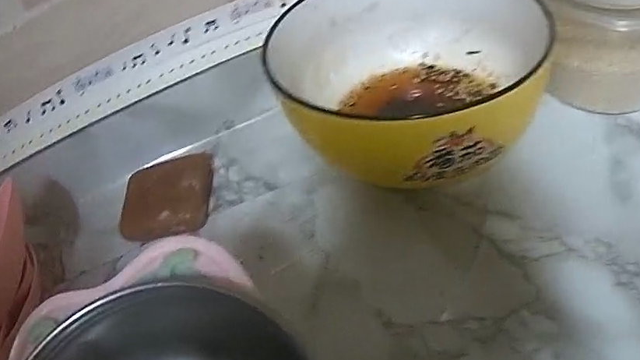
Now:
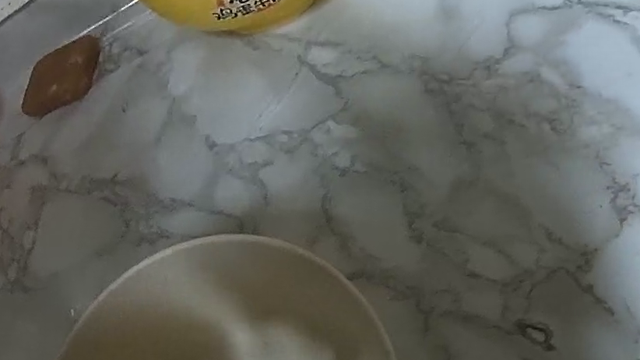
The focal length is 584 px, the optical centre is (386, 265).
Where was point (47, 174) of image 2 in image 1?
hidden
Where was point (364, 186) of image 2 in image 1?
out of view
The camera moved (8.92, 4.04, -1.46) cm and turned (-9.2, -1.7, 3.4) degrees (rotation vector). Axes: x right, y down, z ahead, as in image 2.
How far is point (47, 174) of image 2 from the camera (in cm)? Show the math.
In image 1: hidden, so can't triangulate
Depth ≈ 28.1 cm
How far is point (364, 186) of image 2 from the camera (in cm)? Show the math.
In image 1: out of view, so can't triangulate
Depth ≈ 23.2 cm
